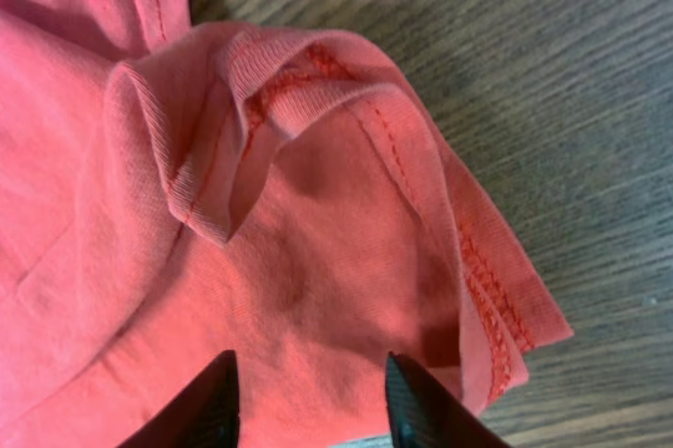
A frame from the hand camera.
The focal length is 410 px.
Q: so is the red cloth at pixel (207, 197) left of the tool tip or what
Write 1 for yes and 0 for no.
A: 1
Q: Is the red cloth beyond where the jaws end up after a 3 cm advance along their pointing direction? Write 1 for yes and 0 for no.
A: 0
